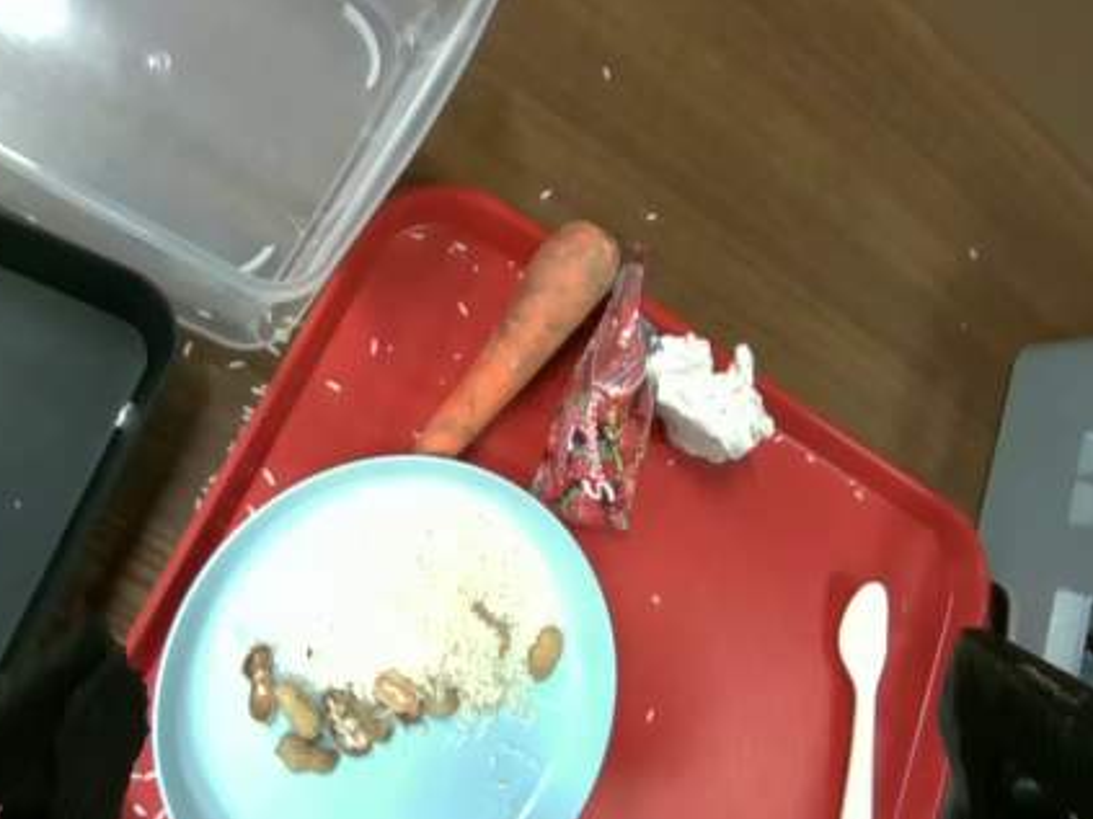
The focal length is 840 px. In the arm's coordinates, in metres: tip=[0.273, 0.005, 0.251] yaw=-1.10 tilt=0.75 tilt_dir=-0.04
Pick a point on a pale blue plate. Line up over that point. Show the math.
Pale blue plate: at (450, 784)
Where the gripper would land: (265, 569)
Offset right in the picture ~ 0.079 m
Offset up in the picture ~ -0.087 m
Picture right, in the arm's axes = (cos(yaw), sin(yaw)) = (cos(-1.10), sin(-1.10)) = (0.454, -0.891)
Picture up, in the arm's axes = (-sin(yaw), cos(yaw)) = (0.891, 0.454)
Move = offset right * picture right + offset up * picture up = 0.079 * (0.454, -0.891) + (-0.087) * (0.891, 0.454) = (-0.042, -0.110) m
Goal = tip + move = (0.273, 0.005) + (-0.042, -0.110) = (0.231, -0.105) m
Distance to move = sqrt((-0.042)**2 + (-0.110)**2) = 0.118 m
Lined up to begin with (within 0.02 m)? 0.118 >= 0.02, so no
